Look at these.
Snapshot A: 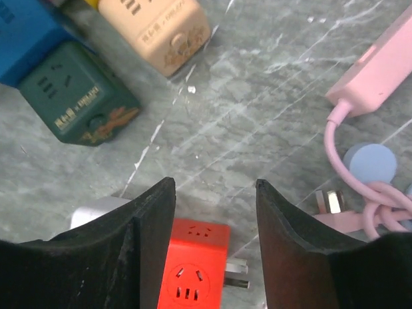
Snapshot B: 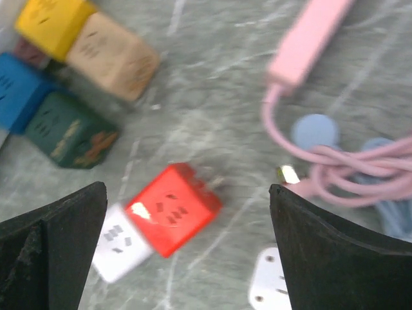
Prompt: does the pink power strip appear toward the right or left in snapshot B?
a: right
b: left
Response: a

